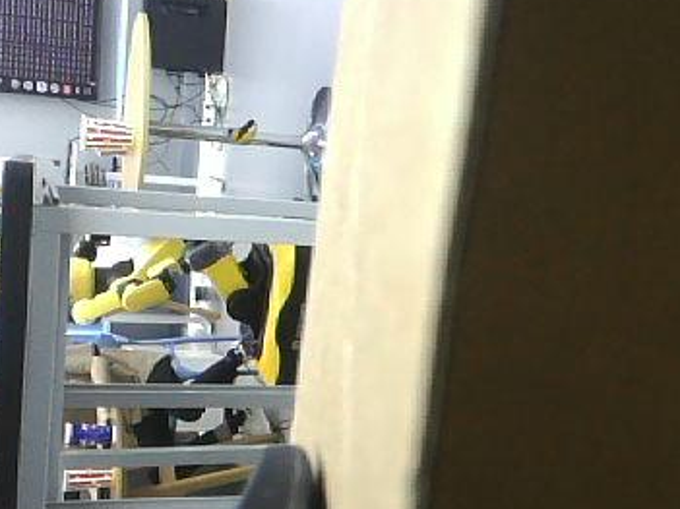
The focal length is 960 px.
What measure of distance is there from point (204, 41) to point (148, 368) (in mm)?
2316

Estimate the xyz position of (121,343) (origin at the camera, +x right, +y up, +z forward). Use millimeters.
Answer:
(-1023, -418, 4456)

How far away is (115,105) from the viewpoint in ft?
19.75

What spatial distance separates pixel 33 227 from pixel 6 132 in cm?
448.6

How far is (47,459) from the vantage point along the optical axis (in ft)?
5.80

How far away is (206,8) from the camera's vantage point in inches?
230.02

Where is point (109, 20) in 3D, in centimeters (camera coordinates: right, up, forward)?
(-142.2, 144.8, 591.4)

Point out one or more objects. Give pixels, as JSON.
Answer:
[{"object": "board", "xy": [638, 235]}]

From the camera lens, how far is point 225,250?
354.6cm

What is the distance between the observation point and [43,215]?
1.69 m

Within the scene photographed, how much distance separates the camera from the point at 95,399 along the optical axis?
9.037 feet

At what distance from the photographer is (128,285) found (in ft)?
11.36

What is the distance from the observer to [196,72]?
5.89m
